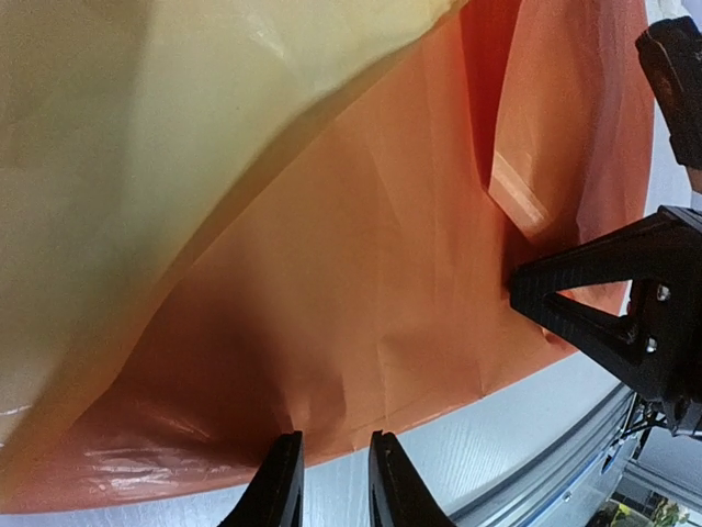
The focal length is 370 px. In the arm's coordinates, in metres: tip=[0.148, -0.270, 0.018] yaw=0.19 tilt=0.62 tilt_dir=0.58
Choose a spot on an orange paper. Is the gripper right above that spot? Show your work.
Orange paper: pixel (344, 313)
Going straight down, the gripper lands at: (308, 411)
Offset right in the image ≈ 0.014 m
Offset up in the image ≈ 0.030 m
Image right, in the arm's axes = (cos(yaw), sin(yaw)) = (cos(0.19), sin(0.19)) = (0.982, 0.189)
Image up, in the arm's axes = (-sin(yaw), cos(yaw)) = (-0.189, 0.982)
Move = offset right · image right + offset up · image up = 0.014 · (0.982, 0.189) + 0.030 · (-0.189, 0.982) = (0.008, 0.032) m
New position = tip + move = (0.148, -0.270) + (0.008, 0.032) = (0.156, -0.238) m
Length of the move = √(0.008² + 0.032²) = 0.033 m
Lined up (within 0.02 m)? 0.033 ≥ 0.02, so no
